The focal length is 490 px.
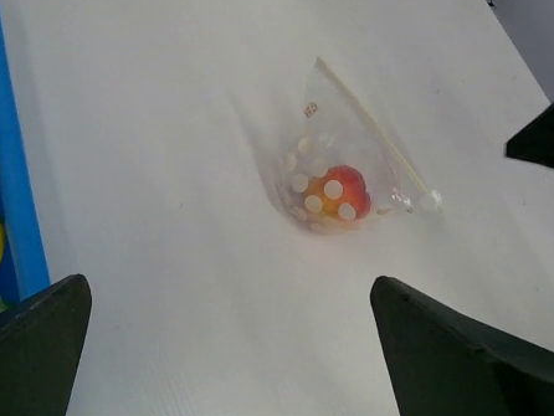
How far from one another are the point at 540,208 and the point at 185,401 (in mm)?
538

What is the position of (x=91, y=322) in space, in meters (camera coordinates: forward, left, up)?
(0.387, 0.154, -0.095)

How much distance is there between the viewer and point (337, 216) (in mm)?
494

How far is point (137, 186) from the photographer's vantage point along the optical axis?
455 mm

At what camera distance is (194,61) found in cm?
54.9

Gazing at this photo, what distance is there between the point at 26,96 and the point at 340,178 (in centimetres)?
31.2

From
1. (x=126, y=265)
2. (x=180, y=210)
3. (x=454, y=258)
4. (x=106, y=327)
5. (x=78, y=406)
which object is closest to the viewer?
(x=78, y=406)

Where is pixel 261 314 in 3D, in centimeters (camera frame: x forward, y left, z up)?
(44.9, 1.5, -10.0)

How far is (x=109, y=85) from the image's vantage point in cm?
49.2

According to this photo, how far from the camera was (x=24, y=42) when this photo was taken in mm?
473

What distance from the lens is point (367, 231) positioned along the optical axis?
0.540m

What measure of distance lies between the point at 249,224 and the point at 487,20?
0.598 meters

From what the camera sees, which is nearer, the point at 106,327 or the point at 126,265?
the point at 106,327

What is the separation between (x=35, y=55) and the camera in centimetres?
47.2

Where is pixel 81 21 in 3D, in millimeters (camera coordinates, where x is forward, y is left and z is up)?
(511, 210, 200)

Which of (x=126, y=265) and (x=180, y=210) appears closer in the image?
(x=126, y=265)

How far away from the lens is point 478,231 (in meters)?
0.607

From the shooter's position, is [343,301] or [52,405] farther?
[343,301]

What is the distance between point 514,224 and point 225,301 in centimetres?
40.8

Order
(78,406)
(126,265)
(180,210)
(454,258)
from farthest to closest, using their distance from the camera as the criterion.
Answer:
1. (454,258)
2. (180,210)
3. (126,265)
4. (78,406)

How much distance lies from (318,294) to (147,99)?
10.52 inches

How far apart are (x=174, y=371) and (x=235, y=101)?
30.1 centimetres

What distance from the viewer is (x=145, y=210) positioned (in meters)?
0.449
